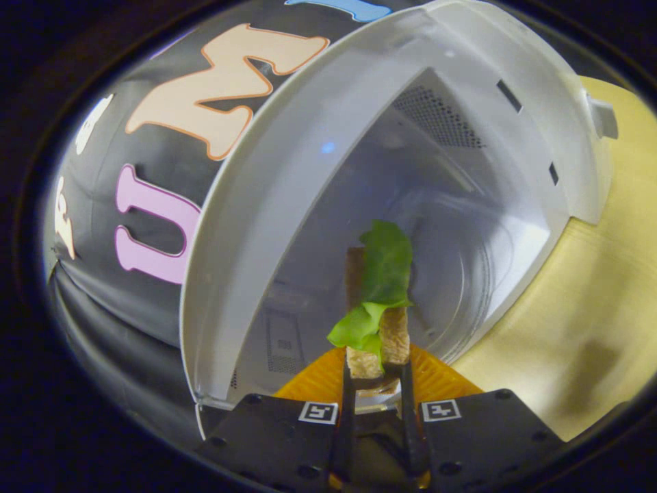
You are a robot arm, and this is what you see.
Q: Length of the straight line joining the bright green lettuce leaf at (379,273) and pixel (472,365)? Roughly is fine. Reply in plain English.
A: The vector from the bright green lettuce leaf at (379,273) to pixel (472,365) has a length of 18 centimeters.
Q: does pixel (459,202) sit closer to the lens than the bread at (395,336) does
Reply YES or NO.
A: NO
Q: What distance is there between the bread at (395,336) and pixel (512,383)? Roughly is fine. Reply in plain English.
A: A string stretched from the bread at (395,336) to pixel (512,383) would measure 16 centimeters.
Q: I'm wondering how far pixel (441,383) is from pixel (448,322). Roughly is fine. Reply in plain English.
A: The 3D distance between pixel (448,322) and pixel (441,383) comes to 12 centimeters.
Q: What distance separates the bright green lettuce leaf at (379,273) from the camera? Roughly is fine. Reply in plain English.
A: The bright green lettuce leaf at (379,273) appears at a camera distance of 11 centimeters.
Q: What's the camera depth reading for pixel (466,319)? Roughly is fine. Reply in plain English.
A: Relative to the camera, pixel (466,319) sits at a depth of 16 centimeters.
